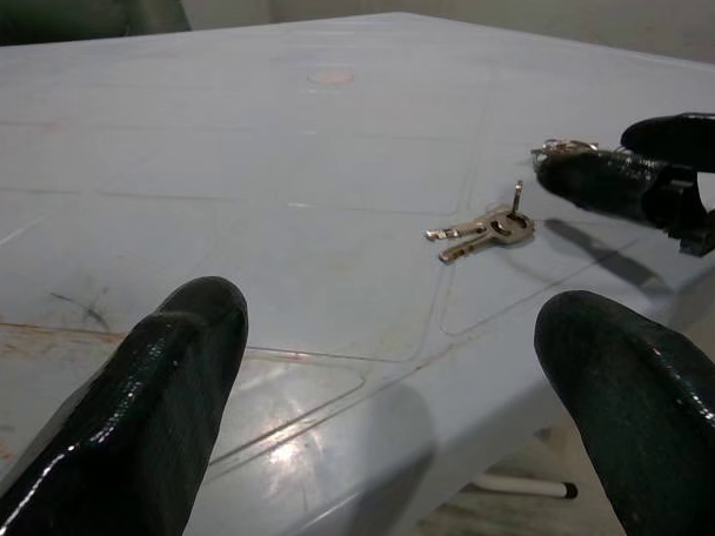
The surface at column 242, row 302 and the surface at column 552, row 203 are 22 cm apart.
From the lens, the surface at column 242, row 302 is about 10 cm away.
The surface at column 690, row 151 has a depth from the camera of 22 cm.
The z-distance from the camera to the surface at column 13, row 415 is 16 cm.
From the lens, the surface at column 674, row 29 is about 83 cm away.
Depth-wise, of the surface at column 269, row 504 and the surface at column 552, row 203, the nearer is the surface at column 269, row 504.
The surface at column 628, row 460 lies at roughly 7 cm from the camera.
